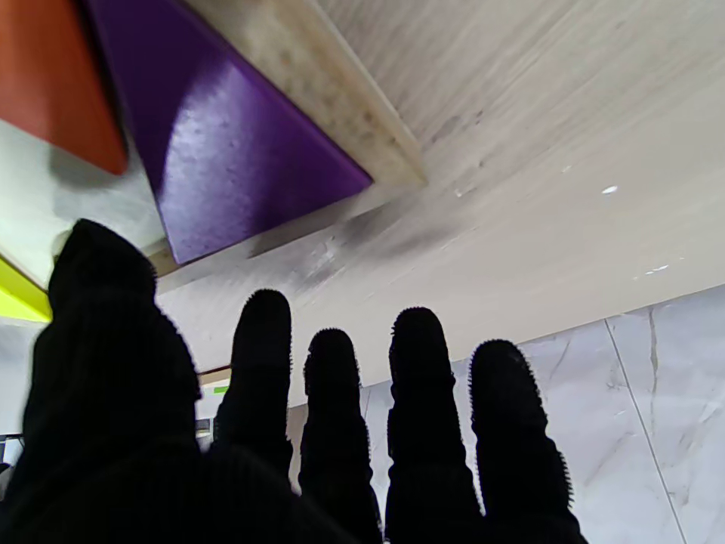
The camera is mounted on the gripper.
Identify whichever of the spot at pixel column 582, row 203 and the spot at pixel column 46, row 168 lies farther from the camera.
The spot at pixel column 582, row 203.
Which lies at a shorter distance from the camera: the spot at pixel column 290, row 272 or the spot at pixel column 134, row 84?
The spot at pixel column 134, row 84.
How far from the camera would you say the spot at pixel column 369, row 77 is?
81 mm.
what is distance of the spot at pixel column 105, row 177 to the camera
89 mm.
depth of the spot at pixel column 396, row 167
95 mm.
